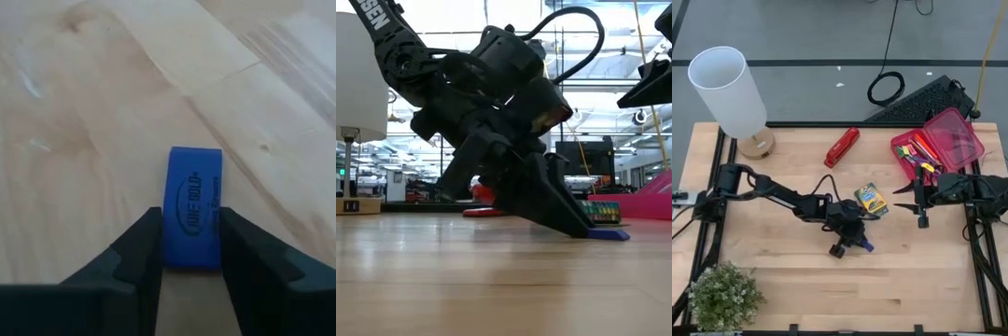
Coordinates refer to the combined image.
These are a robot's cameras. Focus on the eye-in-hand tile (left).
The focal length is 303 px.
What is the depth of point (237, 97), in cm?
12.8
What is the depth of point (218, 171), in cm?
10.8
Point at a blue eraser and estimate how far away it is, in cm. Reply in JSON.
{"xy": [193, 207], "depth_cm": 10.3}
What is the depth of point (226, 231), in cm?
9.3
